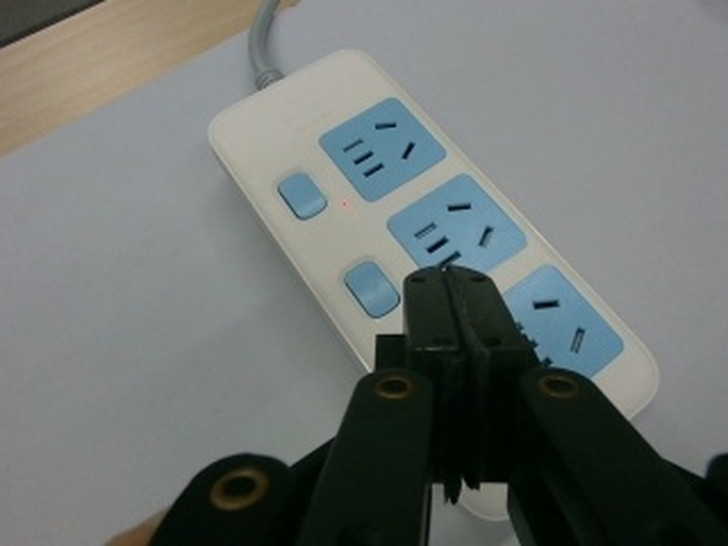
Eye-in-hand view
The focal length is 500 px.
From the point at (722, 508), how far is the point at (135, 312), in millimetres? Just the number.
187
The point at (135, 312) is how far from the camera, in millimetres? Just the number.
191
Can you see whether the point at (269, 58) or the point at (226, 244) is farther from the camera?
point at (269, 58)
